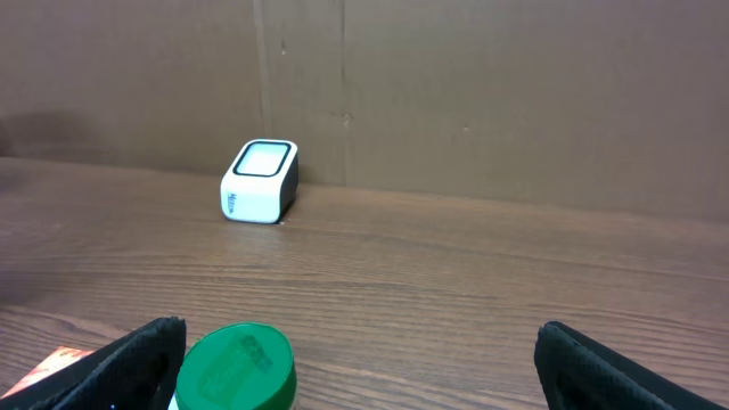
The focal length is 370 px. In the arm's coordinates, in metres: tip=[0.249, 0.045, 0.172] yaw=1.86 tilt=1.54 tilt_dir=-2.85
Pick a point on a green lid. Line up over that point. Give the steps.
Green lid: at (236, 376)
Spot straight below the gripper: below the image
Error right in the image ≈ -0.069 m
Error up in the image ≈ 0.070 m
Image right, in the arm's axes = (cos(yaw), sin(yaw)) = (cos(1.86), sin(1.86)) = (-0.285, 0.958)
Image up, in the arm's axes = (-sin(yaw), cos(yaw)) = (-0.958, -0.285)
Move = error right × image right + error up × image up = -0.069 × (-0.285, 0.958) + 0.070 × (-0.958, -0.285) = (-0.047, -0.086) m
New position = tip + move = (0.249, 0.045) + (-0.047, -0.086) = (0.202, -0.041) m
Distance to move = √((-0.047)² + (-0.086)²) = 0.098 m
Lined up to begin with (within 0.02 m)? 0.098 ≥ 0.02, so no
